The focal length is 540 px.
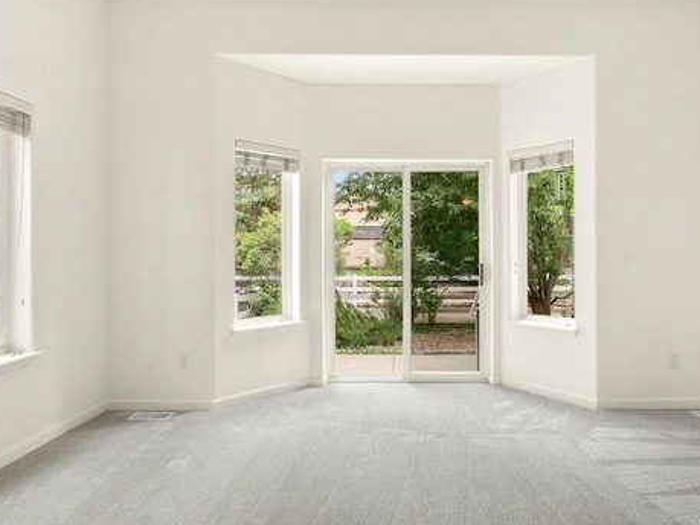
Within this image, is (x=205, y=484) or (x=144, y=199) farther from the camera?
(x=144, y=199)

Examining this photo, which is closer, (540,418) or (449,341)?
(540,418)

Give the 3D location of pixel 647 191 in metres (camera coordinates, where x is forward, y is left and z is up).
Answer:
(4.01, -2.33, 0.56)

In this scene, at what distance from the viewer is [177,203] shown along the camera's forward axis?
14.3ft

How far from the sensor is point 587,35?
4.08 meters

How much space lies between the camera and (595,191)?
4.05 metres

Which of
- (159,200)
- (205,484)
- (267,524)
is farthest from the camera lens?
(159,200)

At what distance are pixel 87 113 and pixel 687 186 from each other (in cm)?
454

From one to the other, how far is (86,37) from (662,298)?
4728mm

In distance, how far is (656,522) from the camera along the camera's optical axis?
2.24 m

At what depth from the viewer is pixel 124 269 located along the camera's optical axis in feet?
14.3

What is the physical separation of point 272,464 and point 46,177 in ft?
7.56

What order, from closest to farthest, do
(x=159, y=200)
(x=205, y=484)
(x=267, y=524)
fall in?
1. (x=267, y=524)
2. (x=205, y=484)
3. (x=159, y=200)

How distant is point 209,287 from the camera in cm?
434

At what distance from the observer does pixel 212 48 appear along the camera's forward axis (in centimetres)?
433

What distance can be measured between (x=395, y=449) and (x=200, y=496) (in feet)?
3.79

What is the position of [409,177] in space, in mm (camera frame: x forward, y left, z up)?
(5059, -573, 800)

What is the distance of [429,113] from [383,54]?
2.78 feet

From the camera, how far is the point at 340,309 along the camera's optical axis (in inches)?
203

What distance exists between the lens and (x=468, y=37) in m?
4.16

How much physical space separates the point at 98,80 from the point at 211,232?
1384mm

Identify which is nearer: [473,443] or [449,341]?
[473,443]

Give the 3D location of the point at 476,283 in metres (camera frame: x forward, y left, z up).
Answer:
(4.97, -1.20, -0.19)
